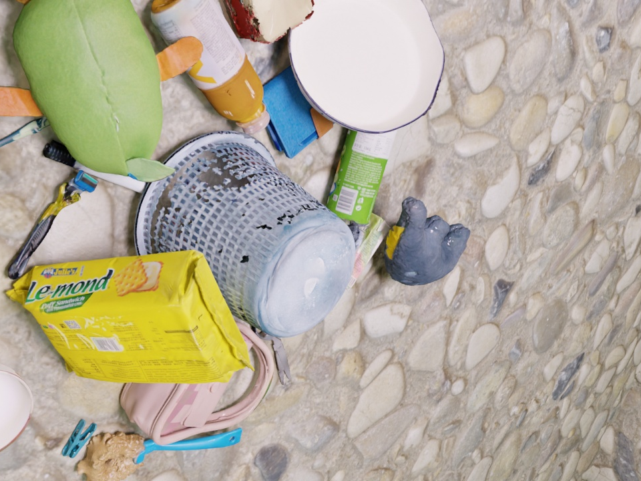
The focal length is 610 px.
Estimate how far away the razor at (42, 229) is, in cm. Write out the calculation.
Opposite edges: (91, 175), (7, 274)
True size parallel to the image plane ≈ 14.2 cm
Size in pixels = sqrt((91 - 7)^2 + (274 - 175)^2) = 130 px
Distance from the camera = focal length * true size / size in pixels = 610 * 14.2 / 130 = 66.6 cm
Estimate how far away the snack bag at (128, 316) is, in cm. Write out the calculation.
Opposite edges: (8, 296), (213, 276)
True size parallel to the image plane ≈ 22.6 cm
Size in pixels = sqrt((213 - 8)^2 + (296 - 276)^2) = 206 px
Distance from the camera = focal length * true size / size in pixels = 610 * 22.6 / 206 = 66.9 cm
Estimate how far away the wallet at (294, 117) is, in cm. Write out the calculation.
Opposite edges: (265, 83), (310, 143)
True size parallel to the image plane ≈ 9.9 cm
Size in pixels = sqrt((310 - 265)^2 + (143 - 83)^2) = 75 px
Distance from the camera = focal length * true size / size in pixels = 610 * 9.9 / 75 = 80.5 cm
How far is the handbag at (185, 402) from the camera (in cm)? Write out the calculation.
Opposite edges: (139, 429), (272, 350)
True size parallel to the image plane ≈ 22.2 cm
Size in pixels = sqrt((272 - 139)^2 + (429 - 350)^2) = 155 px
Distance from the camera = focal length * true size / size in pixels = 610 * 22.2 / 155 = 87.4 cm
